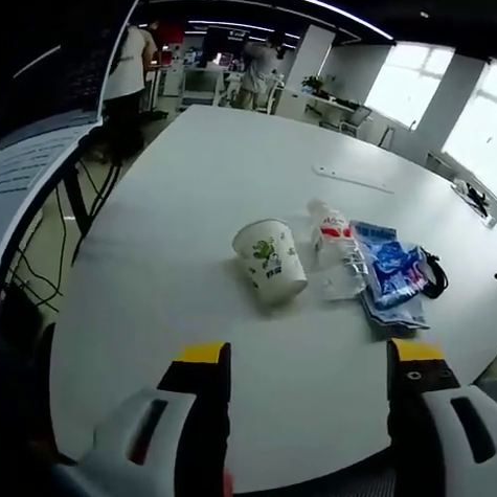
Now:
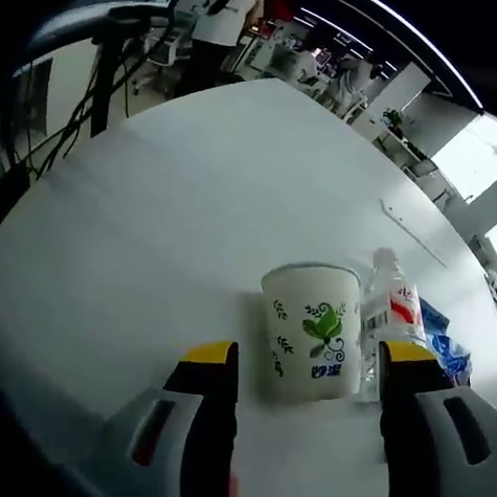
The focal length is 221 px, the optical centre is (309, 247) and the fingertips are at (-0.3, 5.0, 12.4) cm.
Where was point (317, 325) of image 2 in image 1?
[260, 252]
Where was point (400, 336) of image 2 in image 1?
[342, 251]
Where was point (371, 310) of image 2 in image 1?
[313, 240]
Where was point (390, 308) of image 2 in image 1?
[322, 233]
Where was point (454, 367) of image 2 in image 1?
[408, 259]
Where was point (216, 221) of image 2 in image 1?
[195, 229]
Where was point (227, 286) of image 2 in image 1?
[214, 260]
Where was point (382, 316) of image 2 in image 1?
[319, 240]
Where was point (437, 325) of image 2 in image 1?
[386, 237]
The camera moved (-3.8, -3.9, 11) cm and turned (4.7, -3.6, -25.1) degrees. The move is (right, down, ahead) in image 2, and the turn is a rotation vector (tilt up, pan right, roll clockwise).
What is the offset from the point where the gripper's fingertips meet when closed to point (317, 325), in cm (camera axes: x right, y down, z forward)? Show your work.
In image 1: (260, 252)
Lens distortion: small
Corrected for the turn = (260, 252) rotated by (-4.7, 3.6, 25.1) degrees = (272, 251)
Disparity in y = 251 - 325 = -74 px
Pixels from centre = 251 - 247 = 4 px
Depth = (focal length * move down - pixels from centre * move ahead) / disparity = (221 * (-3.9) - 4 * 11) / (-74) = (-861.9 - 44) / (-74) = -905.9 / (-74) = 12.2 cm
Right of the camera ≈ 0.5 cm
Down from the camera ≈ 4.5 cm
From the fingertips = (right, down, depth) - fingertips = (0.5, 4.5, 12.2) - (-0.3, 5.0, 12.4) = (0.8, -0.5, -0.2) cm
Between the fingers? yes
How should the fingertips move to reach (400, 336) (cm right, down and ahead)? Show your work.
In image 1: (342, 251)
Lens distortion: too large to triangulate
Depth ≈ 17.4 cm
Right of the camera ≈ 8.1 cm
Down from the camera ≈ 8.0 cm
From the fingertips = (right, down, depth) - fingertips = (8.1, 8.0, 17.4) - (-0.3, 5.0, 12.4) = (8.4, 3.0, 5.0) cm
Between the fingers? no
